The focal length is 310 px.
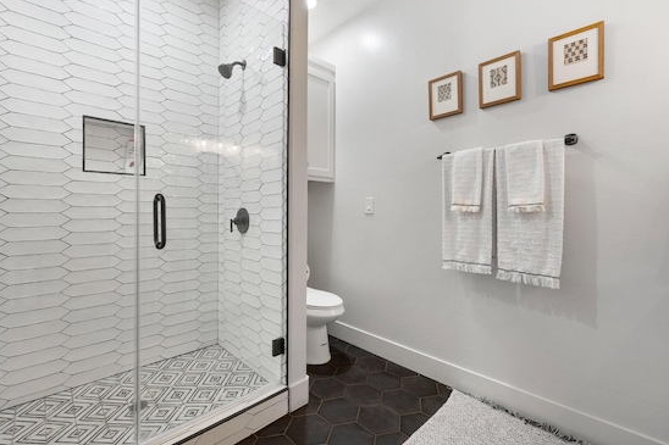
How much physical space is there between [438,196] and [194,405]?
178cm

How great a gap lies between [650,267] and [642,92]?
0.72 metres

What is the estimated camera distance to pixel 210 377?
1790 mm

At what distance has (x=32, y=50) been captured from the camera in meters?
1.53

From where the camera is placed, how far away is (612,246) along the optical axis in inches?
56.0

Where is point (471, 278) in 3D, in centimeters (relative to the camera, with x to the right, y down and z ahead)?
(78, 32, 184)

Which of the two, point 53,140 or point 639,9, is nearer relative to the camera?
point 639,9

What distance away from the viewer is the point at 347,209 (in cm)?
248

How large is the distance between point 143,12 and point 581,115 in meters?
2.32

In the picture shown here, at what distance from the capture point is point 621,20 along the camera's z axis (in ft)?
4.50

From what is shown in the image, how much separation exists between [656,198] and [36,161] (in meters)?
2.90

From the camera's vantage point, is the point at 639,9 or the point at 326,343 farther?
the point at 326,343

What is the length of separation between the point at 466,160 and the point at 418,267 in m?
0.74

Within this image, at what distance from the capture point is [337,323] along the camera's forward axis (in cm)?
256

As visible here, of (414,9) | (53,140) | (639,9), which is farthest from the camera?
(414,9)

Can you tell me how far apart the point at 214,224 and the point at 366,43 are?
1.72 m

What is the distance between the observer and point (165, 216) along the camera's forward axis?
4.96 ft

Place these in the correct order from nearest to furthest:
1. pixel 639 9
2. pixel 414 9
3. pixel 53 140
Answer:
pixel 639 9 → pixel 53 140 → pixel 414 9

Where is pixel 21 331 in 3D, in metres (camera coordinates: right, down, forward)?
(-1.64, 0.57, 1.55)

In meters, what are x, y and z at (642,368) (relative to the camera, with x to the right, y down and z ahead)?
(1.26, 0.60, 1.36)

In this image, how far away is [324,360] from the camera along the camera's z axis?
2157 mm

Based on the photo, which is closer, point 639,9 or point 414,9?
point 639,9

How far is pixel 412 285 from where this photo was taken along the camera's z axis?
211cm
